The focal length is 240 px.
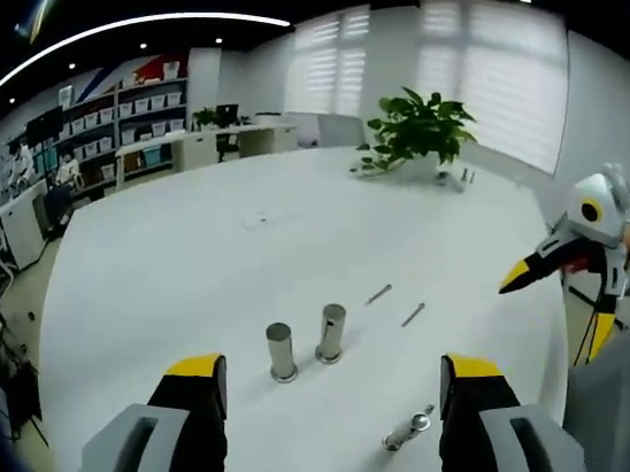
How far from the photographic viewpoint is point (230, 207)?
527 mm

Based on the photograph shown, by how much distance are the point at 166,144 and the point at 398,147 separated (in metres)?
4.446

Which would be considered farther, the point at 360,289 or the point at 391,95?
the point at 391,95

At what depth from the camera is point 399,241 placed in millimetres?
428

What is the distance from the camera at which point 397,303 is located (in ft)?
0.947

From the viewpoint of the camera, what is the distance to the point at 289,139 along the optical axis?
3.088 metres

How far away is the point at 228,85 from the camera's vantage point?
4.195 metres

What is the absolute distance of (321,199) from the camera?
59.3 centimetres

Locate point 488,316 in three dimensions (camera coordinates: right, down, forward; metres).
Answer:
(0.239, 0.108, 0.261)

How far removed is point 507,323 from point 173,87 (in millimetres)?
5334

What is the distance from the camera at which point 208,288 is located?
0.971ft

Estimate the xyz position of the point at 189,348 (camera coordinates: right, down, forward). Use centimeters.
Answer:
(-13.5, 11.5, 21.2)

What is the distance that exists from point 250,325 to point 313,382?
97mm

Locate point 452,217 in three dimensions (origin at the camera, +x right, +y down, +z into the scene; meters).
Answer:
(0.355, -0.053, 0.561)

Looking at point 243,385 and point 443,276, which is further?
point 443,276

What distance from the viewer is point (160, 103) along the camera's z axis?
342.5 centimetres

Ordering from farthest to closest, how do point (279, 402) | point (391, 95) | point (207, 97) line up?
1. point (207, 97)
2. point (391, 95)
3. point (279, 402)

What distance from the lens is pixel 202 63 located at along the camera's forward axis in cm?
356.5

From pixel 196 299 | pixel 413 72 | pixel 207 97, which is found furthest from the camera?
pixel 207 97

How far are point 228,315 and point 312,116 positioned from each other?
3.639 m

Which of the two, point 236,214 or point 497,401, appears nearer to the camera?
point 497,401

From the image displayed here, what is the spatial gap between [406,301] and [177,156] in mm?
3187

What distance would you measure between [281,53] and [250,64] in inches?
43.02
